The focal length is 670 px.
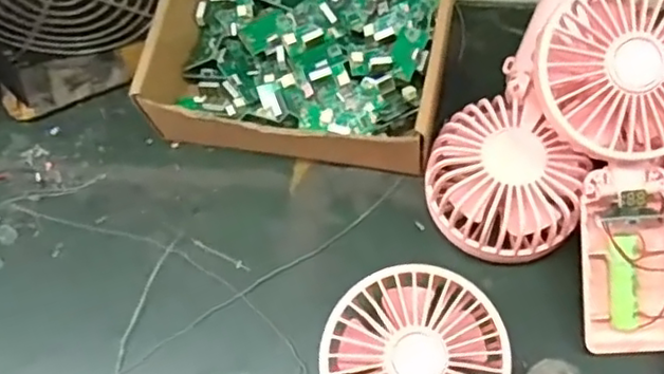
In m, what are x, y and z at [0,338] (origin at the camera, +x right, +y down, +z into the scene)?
(-0.180, 0.084, 0.385)

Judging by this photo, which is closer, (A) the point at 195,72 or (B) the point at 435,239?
(B) the point at 435,239

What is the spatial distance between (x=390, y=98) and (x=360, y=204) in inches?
2.52

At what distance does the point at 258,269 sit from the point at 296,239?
2.8 centimetres

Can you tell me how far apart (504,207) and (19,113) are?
0.982 feet

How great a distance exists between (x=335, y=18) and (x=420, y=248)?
5.78 inches

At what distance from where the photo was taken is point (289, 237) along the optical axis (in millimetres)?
388

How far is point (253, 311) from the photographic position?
37.0 cm

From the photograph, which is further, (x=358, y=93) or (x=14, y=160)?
(x=14, y=160)

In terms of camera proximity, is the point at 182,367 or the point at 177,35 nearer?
the point at 182,367

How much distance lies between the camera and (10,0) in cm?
39.8

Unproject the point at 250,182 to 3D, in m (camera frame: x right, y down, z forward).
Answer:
(-0.048, -0.002, 0.405)

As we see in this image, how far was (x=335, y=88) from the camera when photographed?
1.288 feet

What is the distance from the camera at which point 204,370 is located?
0.362m

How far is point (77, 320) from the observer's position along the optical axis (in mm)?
382

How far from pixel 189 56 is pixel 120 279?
0.141 metres

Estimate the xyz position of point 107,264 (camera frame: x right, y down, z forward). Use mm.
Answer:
(-125, 44, 389)

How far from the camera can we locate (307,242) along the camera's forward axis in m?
0.386

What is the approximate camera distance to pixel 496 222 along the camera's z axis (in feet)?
1.127

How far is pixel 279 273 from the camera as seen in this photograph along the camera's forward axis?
0.379m

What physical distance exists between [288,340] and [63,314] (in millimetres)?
126
